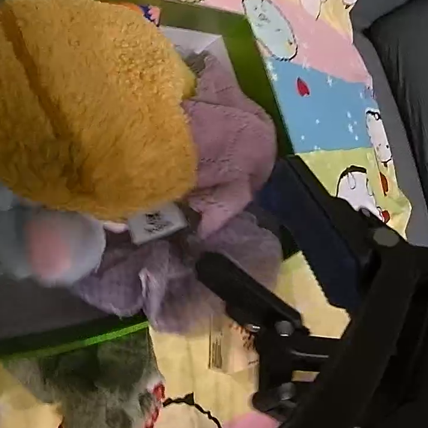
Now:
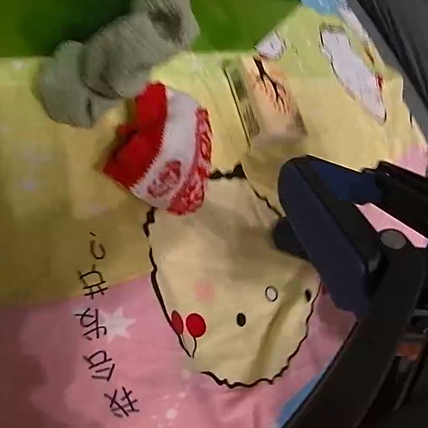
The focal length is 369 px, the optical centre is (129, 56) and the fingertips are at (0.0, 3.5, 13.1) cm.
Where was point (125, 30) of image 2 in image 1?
[80, 414]
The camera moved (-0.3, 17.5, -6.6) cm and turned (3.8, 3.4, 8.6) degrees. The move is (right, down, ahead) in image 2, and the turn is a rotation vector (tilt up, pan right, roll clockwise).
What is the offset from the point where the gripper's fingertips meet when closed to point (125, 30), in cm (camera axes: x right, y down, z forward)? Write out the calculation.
In image 1: (80, 414)
Lens distortion: too large to triangulate
Depth by eye ≈ 16.9 cm
Right of the camera = (x − centre x) × depth / focal length = (125 − 129) × 16.9 / 369 = -0.2 cm
Down from the camera = (y − centre y) × depth / focal length = (30 − 56) × 16.9 / 369 = -1.2 cm
Offset = (right, down, depth) − fingertips = (-0.2, -1.2, 16.9) − (0.0, 3.5, 13.1) = (-0.2, -4.7, 3.8) cm
Between the fingers? no
